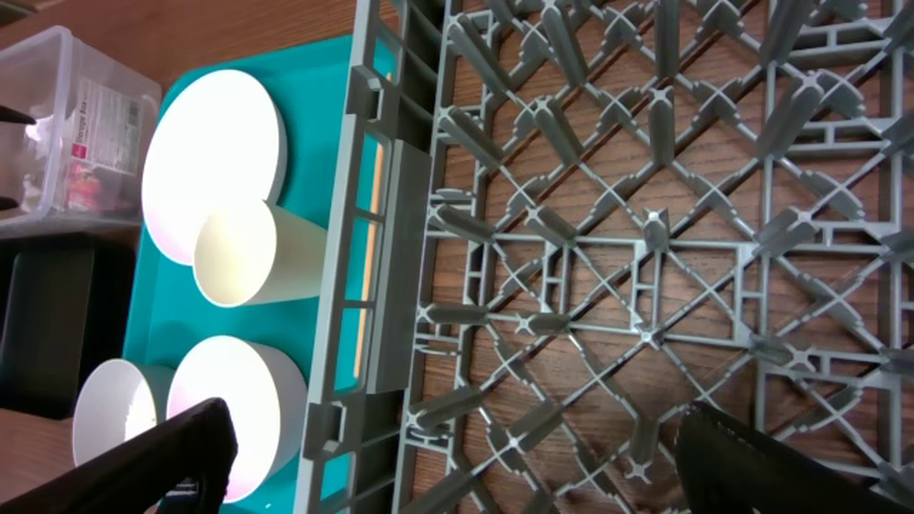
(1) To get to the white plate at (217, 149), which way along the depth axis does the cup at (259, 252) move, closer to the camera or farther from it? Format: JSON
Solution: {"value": "farther"}
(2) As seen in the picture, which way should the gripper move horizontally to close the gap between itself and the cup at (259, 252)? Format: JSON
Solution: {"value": "left"}
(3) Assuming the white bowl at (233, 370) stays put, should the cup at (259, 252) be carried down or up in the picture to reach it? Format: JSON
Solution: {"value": "down"}
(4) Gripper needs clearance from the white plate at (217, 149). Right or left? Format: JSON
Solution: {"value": "right"}
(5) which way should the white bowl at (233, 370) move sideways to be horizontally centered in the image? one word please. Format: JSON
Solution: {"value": "right"}
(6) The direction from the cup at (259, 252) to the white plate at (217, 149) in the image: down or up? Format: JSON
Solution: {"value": "up"}
